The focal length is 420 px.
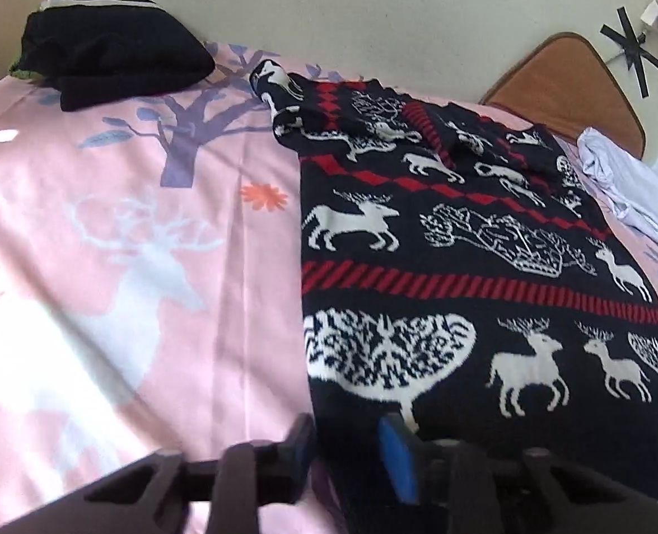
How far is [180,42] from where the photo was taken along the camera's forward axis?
0.371 meters

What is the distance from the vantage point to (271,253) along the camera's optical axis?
24.0 centimetres

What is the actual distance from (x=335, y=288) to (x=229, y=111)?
0.728 feet

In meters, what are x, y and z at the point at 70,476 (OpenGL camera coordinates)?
(-0.104, -0.077, -0.125)

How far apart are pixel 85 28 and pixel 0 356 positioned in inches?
14.63

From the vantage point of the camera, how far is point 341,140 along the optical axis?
1.175 ft

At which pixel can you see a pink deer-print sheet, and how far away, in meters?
(92, 277), 0.196 meters

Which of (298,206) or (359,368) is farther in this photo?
(298,206)

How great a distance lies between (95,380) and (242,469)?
11.4cm

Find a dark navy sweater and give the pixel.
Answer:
(456, 277)

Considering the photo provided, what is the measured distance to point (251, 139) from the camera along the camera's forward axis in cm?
32.4

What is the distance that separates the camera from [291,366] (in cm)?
19.0

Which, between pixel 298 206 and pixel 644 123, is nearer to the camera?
pixel 298 206

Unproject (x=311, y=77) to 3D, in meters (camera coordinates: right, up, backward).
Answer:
(-0.024, 0.238, -0.482)

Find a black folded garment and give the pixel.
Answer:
[114,59]

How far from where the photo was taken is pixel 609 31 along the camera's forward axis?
18.99 inches

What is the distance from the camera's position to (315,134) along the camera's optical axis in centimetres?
35.7

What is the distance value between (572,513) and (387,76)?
1.959 ft

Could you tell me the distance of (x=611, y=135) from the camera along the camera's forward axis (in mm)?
619
